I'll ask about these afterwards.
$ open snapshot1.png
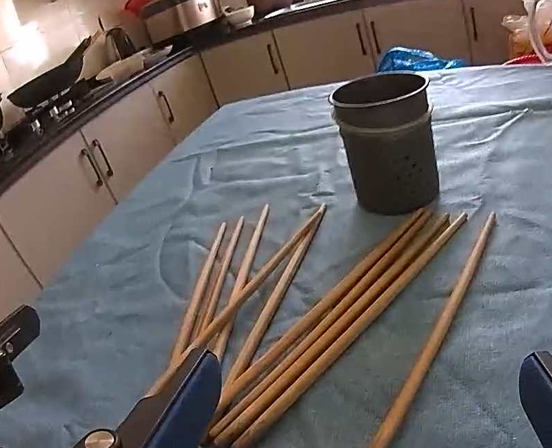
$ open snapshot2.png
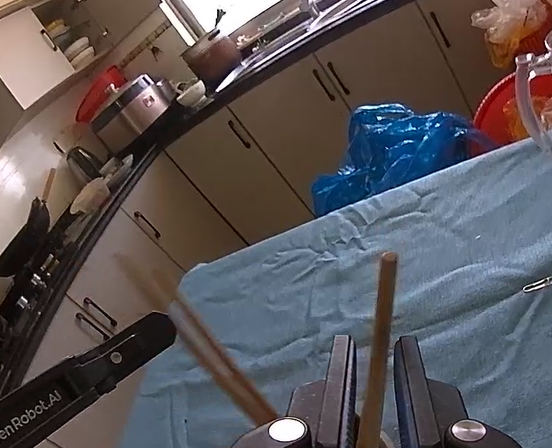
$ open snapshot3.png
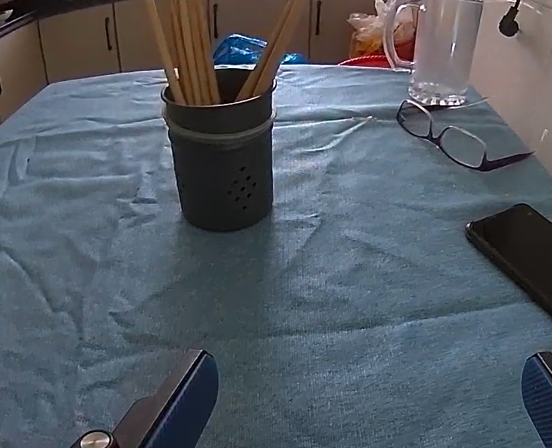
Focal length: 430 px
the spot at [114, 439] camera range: 7.4 centimeters
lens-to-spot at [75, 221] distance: 33.3 centimeters
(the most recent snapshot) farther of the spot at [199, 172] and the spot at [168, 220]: the spot at [168, 220]
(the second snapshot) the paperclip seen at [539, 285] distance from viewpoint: 28.5 centimeters
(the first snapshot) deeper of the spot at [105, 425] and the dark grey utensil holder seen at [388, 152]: the dark grey utensil holder seen at [388, 152]
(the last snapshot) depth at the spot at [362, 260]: 28.7 centimeters
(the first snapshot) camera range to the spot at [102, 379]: 29.1 centimeters
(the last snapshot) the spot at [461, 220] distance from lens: 31.7 centimeters
